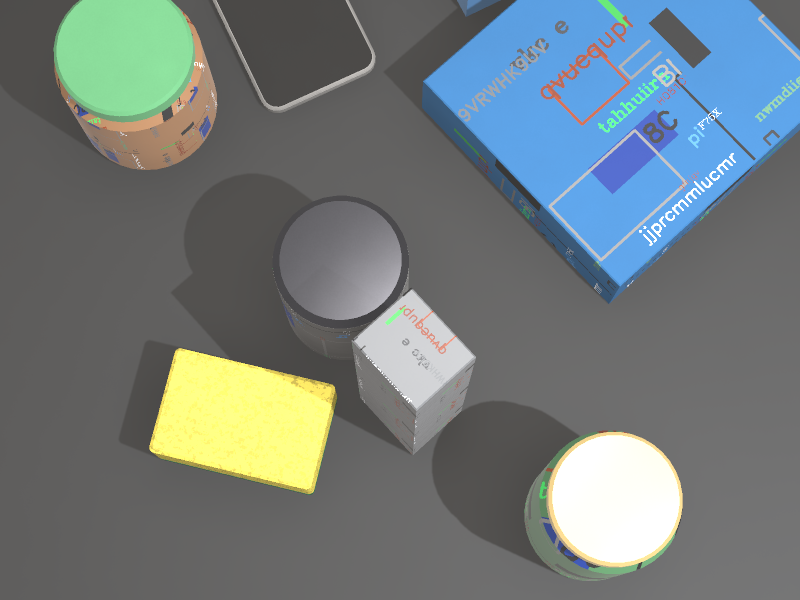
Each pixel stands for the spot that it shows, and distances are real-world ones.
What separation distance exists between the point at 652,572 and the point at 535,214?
0.727ft

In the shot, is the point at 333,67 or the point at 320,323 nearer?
the point at 320,323

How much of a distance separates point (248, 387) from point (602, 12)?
30.5 cm

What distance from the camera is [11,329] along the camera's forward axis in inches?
39.11

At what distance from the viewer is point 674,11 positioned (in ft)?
3.217

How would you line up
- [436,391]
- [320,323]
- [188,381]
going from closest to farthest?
[436,391] → [320,323] → [188,381]

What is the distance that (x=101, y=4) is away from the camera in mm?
926

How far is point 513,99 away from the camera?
96.9 cm

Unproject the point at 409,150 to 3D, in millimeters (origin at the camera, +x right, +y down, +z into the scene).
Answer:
(6, -92, 1016)

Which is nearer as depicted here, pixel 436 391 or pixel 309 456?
pixel 436 391

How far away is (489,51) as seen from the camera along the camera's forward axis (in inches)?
38.40

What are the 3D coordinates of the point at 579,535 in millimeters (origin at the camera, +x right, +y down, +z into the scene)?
(91, 120, 840)

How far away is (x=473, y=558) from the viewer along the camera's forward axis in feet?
3.170

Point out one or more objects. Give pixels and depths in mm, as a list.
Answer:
- jar (604, 506): 843 mm

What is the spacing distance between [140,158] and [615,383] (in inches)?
12.35

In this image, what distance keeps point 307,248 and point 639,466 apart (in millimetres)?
211

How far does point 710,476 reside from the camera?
976 mm

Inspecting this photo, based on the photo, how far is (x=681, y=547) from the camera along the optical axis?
0.968 metres
